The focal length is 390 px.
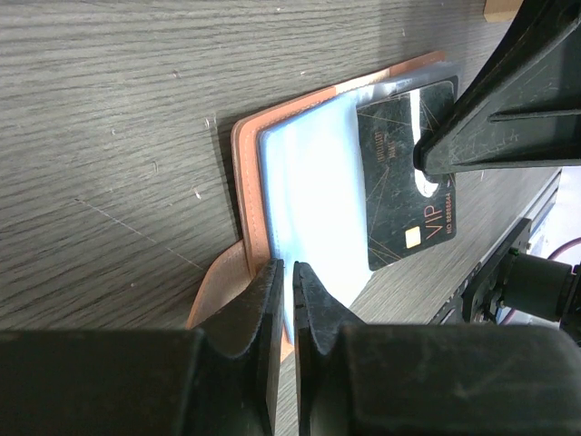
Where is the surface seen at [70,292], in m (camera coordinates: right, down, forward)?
(-0.057, 0.019, 0.101)

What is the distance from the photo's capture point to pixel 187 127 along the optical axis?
115mm

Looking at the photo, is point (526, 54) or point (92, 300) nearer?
point (92, 300)

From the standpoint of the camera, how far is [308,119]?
14.3 centimetres

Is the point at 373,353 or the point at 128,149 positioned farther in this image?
the point at 128,149

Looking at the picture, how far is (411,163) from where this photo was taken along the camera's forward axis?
188 millimetres

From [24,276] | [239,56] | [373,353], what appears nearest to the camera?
[373,353]

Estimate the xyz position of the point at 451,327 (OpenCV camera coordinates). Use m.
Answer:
(0.014, 0.010, 0.035)

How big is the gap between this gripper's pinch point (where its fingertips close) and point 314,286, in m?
0.040

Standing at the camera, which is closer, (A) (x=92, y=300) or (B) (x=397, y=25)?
(A) (x=92, y=300)

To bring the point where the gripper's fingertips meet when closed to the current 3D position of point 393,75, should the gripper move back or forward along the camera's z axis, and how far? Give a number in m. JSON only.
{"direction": "forward", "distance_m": 0.039}

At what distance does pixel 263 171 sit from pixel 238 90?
2.7 centimetres

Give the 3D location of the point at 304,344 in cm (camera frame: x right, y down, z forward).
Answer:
(0.3, 2.4, 7.3)

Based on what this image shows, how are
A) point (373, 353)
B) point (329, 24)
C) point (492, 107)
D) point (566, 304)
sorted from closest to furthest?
point (373, 353) < point (329, 24) < point (492, 107) < point (566, 304)

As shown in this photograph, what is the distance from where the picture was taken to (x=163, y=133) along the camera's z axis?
110 millimetres

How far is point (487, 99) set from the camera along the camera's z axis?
0.169m

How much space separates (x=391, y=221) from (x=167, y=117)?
0.408 feet

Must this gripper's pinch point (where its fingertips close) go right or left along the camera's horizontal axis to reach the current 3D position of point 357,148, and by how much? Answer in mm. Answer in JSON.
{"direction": "right", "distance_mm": 31}

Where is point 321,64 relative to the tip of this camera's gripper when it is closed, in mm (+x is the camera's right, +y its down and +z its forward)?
(14, -78, 3)

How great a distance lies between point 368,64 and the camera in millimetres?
174

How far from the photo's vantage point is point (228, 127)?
0.414ft

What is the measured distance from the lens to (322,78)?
6.08 inches

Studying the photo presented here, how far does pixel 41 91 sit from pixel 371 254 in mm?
154

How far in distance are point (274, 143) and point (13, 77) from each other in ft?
0.237

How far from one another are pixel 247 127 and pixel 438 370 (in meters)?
0.105

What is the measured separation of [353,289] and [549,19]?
142 mm

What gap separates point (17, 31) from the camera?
3.20 inches
